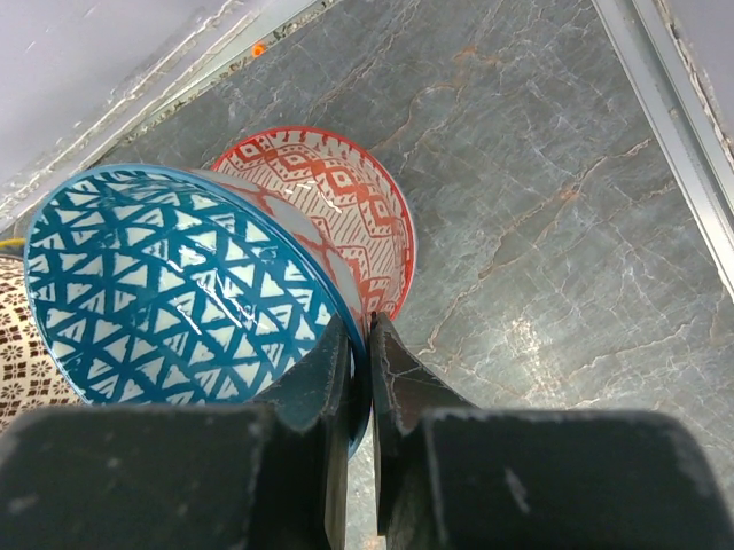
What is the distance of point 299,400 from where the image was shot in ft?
0.260

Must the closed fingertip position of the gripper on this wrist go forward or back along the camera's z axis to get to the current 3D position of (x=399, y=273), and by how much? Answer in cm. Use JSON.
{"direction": "forward", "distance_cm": 6.2}

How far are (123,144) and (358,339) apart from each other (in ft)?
0.943

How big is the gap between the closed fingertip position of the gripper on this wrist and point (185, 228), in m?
0.073

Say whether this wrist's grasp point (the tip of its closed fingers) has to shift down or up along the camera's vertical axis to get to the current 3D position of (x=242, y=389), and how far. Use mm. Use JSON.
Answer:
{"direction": "down", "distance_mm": 27}

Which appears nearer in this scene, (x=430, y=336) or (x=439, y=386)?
(x=439, y=386)

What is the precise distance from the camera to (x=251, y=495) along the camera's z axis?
3.1cm

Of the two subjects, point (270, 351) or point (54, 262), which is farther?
point (270, 351)

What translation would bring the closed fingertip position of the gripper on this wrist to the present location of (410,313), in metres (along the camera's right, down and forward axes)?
(0.029, 0.007, 0.139)

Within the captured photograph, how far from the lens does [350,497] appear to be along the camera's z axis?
0.064 meters

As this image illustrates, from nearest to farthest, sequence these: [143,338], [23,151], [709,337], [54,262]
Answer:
[54,262] < [143,338] < [709,337] < [23,151]

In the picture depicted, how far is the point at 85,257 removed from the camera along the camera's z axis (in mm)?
149

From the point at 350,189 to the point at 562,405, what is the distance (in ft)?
0.615

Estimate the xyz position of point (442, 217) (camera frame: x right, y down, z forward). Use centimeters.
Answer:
(4.6, -3.7, 27.6)

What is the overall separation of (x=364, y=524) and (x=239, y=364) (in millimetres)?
205

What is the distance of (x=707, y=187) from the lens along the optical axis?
24.3 cm

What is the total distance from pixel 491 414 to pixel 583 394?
0.896 feet

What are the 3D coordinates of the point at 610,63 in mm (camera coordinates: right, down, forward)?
(135, -118, 245)

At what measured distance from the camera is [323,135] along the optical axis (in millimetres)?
208

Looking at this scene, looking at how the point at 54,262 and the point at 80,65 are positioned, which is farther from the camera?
the point at 80,65

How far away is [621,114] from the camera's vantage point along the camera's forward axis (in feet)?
0.812

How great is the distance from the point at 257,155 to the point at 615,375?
239 mm

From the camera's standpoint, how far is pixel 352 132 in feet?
0.923

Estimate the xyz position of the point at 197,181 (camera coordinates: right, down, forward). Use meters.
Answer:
(-0.042, -0.023, 0.110)

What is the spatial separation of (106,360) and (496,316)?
8.25 inches

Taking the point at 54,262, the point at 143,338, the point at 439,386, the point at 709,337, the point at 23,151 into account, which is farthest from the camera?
the point at 23,151

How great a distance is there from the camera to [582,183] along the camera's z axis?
0.841 feet
